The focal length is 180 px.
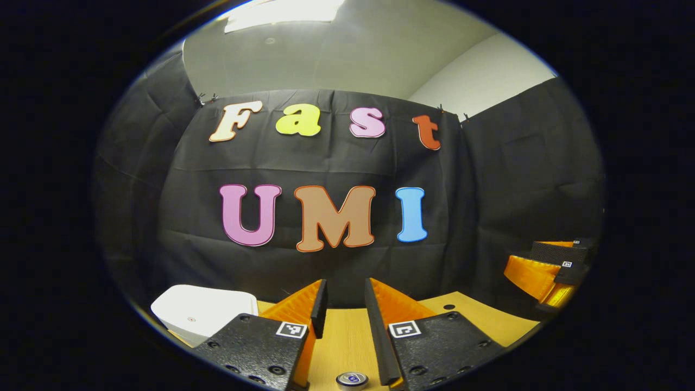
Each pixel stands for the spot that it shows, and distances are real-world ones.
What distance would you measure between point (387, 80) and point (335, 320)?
233.3cm

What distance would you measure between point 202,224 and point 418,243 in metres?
1.00

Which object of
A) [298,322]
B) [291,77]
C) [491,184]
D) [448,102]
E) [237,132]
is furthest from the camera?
[291,77]

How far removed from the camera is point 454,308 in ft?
1.51

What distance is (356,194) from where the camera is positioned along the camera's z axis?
28.05 inches

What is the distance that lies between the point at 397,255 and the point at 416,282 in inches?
7.23

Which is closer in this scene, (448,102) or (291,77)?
(448,102)

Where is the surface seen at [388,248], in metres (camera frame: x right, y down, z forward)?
(0.181, 0.256, 0.705)

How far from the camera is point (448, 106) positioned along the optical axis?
101.8 centimetres

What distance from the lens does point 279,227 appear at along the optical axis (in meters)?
0.67

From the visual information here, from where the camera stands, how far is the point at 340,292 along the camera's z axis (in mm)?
659

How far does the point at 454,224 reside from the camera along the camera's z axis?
676 millimetres

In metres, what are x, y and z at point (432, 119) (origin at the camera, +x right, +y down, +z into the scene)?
(0.485, -0.501, 0.796)

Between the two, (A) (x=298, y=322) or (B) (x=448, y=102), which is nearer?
(A) (x=298, y=322)

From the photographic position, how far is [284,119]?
2.436 feet

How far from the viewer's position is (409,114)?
2.611 ft

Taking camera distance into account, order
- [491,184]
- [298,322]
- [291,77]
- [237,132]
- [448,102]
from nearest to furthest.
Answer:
[298,322] < [491,184] < [237,132] < [448,102] < [291,77]

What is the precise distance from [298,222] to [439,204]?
62.1cm

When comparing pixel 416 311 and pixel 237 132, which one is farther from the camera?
pixel 237 132

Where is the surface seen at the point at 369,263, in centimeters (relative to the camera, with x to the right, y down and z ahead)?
(9.8, 33.0, 69.3)

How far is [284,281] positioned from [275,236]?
0.23 metres

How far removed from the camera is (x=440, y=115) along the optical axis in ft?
2.63

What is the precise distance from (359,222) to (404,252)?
0.26 m
